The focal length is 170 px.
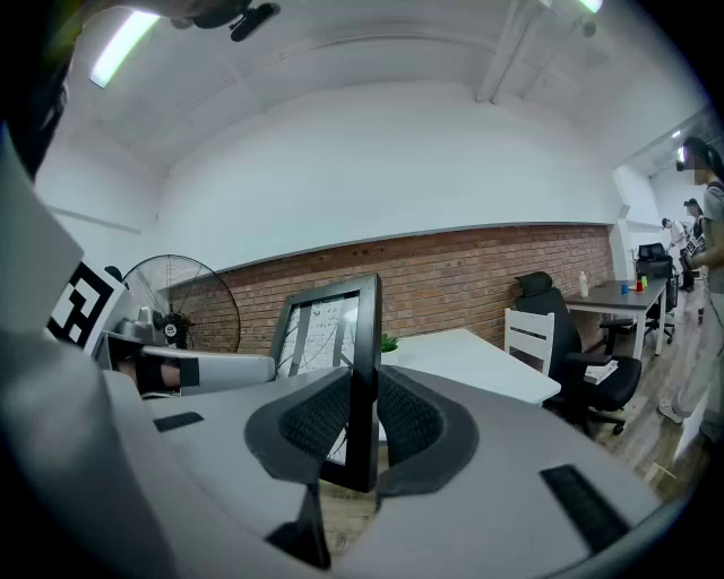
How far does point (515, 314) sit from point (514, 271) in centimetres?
43.6

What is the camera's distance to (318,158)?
110.1cm

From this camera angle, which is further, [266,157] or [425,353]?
[266,157]

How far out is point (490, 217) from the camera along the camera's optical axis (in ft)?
3.19

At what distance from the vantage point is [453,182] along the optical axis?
39.46 inches

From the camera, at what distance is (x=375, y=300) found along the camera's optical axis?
0.441 ft

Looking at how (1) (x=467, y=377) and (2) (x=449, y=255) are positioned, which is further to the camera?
(2) (x=449, y=255)

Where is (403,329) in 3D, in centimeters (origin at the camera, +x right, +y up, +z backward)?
(28.9, -30.5, -114.7)

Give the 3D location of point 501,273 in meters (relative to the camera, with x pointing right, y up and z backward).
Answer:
(1.051, 0.094, -1.077)

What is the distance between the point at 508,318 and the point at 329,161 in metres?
1.64

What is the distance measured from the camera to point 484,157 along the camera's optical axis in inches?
38.34

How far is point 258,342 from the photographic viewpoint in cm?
128.0

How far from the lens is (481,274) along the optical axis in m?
1.10

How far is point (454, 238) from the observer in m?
1.12

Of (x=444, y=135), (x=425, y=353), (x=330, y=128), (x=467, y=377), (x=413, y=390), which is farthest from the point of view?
(x=330, y=128)

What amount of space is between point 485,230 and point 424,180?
1.944ft

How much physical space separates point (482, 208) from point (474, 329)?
85.5 cm
